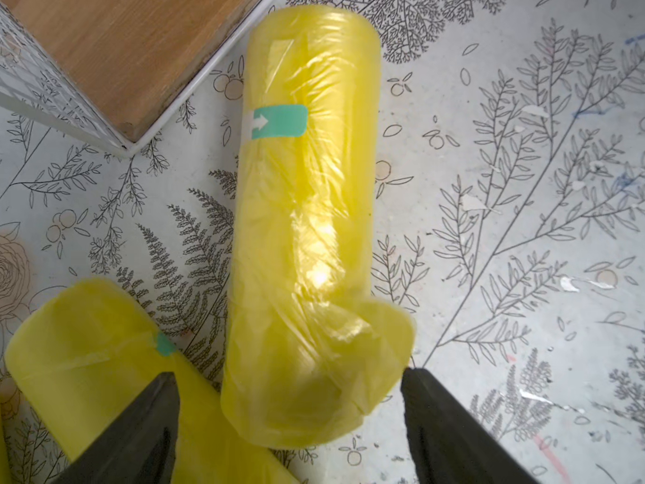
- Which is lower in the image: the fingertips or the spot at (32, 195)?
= the fingertips
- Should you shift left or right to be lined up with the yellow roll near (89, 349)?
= left
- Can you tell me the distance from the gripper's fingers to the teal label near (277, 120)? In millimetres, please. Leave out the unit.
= 79
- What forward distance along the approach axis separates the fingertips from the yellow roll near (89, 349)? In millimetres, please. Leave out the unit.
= 16
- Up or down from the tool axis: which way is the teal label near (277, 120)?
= up
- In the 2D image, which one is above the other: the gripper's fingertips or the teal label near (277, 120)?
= the teal label near (277, 120)
